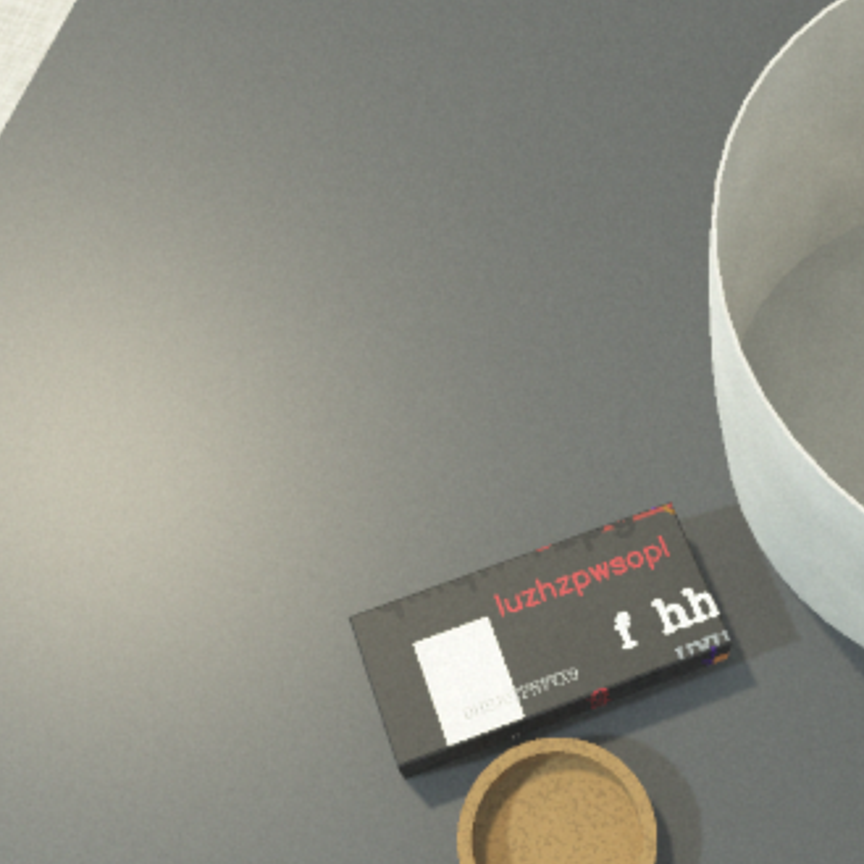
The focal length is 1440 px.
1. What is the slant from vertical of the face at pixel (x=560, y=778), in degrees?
90°
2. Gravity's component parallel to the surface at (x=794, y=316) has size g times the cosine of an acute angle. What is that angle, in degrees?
90°
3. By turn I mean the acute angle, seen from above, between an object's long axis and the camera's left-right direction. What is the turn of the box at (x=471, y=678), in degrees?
18°
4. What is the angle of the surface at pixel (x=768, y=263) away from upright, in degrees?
9°
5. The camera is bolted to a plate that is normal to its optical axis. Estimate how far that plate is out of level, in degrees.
25°
